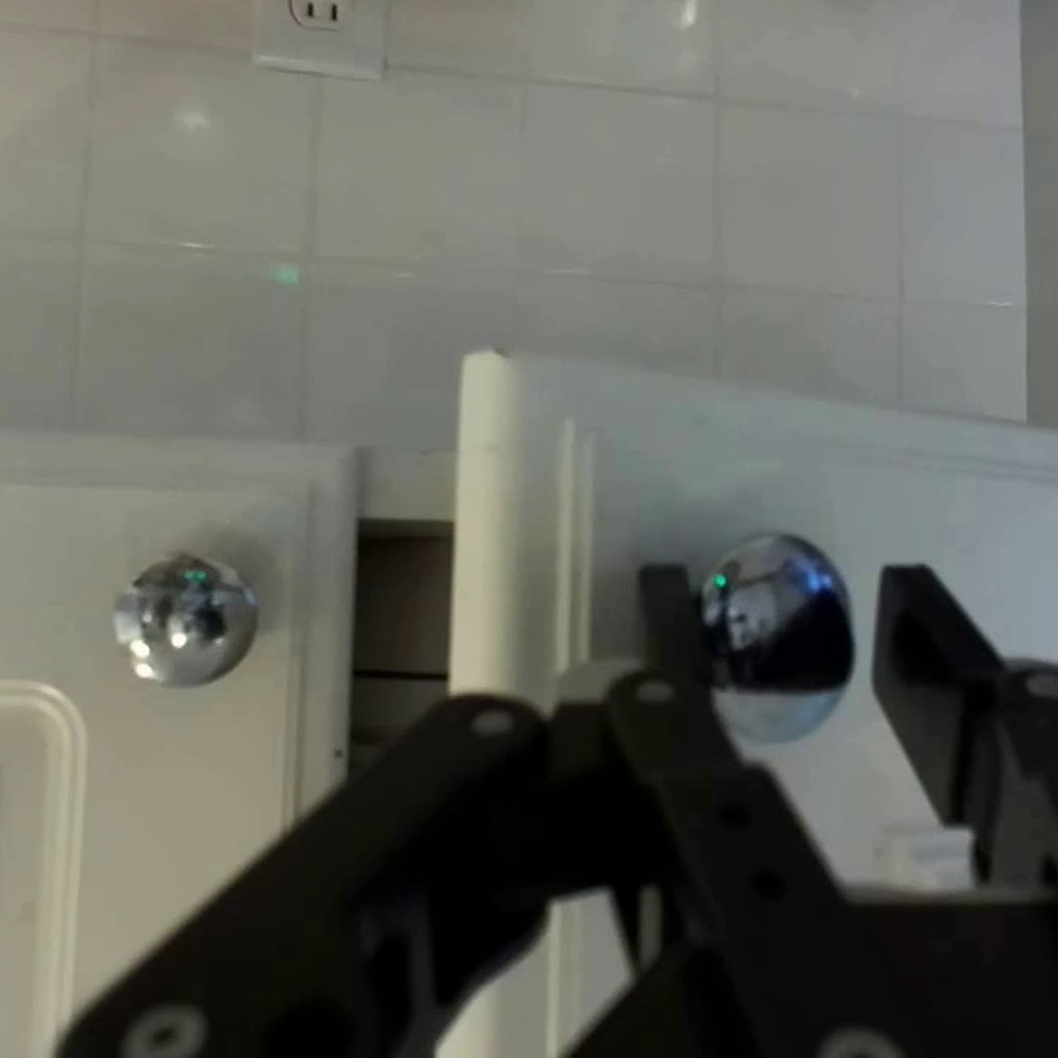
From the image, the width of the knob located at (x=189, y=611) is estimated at 3.1 centimetres.
